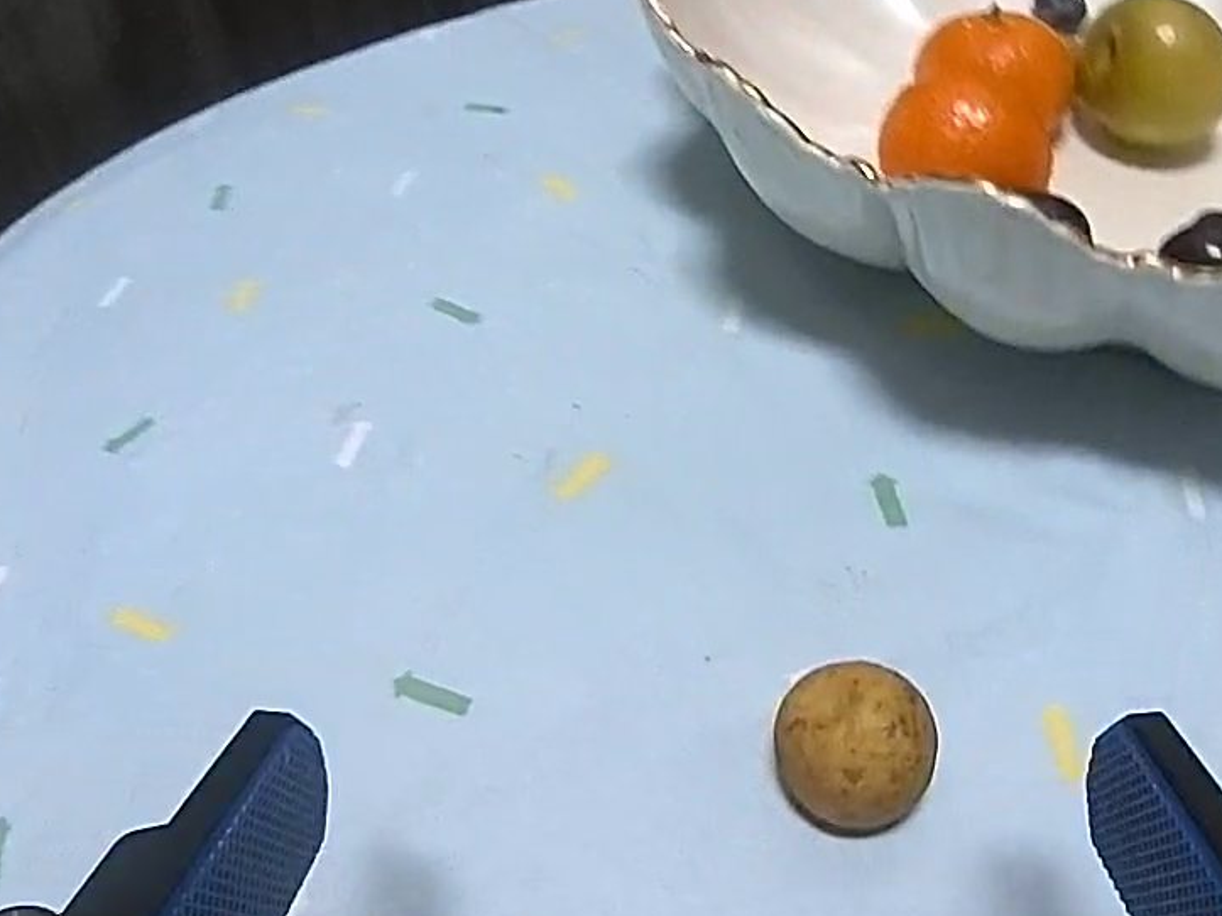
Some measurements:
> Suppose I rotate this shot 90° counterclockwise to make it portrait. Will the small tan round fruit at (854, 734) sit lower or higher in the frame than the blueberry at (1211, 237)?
lower
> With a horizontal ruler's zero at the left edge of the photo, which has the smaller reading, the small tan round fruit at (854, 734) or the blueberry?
the small tan round fruit
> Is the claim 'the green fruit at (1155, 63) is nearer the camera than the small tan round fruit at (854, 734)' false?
yes
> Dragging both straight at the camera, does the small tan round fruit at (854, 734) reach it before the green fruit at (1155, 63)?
yes
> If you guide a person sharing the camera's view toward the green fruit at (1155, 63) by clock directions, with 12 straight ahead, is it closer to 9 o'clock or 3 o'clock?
3 o'clock
